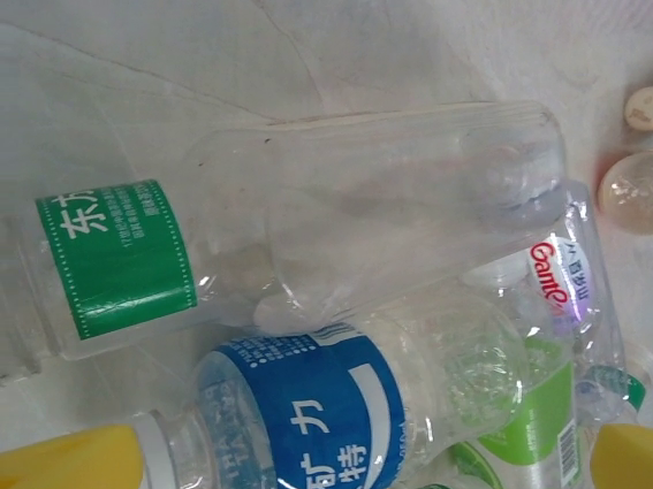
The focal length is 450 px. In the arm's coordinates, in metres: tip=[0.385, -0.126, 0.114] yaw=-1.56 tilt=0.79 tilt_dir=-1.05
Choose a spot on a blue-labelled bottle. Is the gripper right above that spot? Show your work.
Blue-labelled bottle: at (303, 428)
Going straight down, the gripper lands at: (265, 396)
Offset right in the image: about 0.007 m
Offset up in the image: about -0.009 m
Image right, in the arm's axes = (cos(yaw), sin(yaw)) = (cos(-1.56), sin(-1.56)) = (0.011, -1.000)
Image up, in the arm's axes = (-sin(yaw), cos(yaw)) = (1.000, 0.011)
Move = offset right * image right + offset up * image up = 0.007 * (0.011, -1.000) + (-0.009) * (1.000, 0.011) = (-0.009, -0.007) m
New position = tip + move = (0.385, -0.126) + (-0.009, -0.007) = (0.376, -0.133) m
Distance to move = sqrt((-0.009)^2 + (-0.007)^2) = 0.011 m
Lined up (within 0.02 m)? 0.011 < 0.02, so yes
